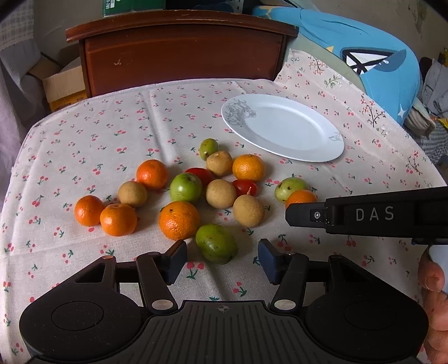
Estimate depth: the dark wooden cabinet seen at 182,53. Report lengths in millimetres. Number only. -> 343
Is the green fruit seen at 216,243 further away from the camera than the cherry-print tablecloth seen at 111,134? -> No.
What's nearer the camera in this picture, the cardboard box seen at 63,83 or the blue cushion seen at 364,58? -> blue cushion
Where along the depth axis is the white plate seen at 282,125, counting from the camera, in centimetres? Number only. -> 31.5
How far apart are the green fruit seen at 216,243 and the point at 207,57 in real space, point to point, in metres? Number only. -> 0.389
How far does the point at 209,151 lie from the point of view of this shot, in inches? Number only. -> 9.0
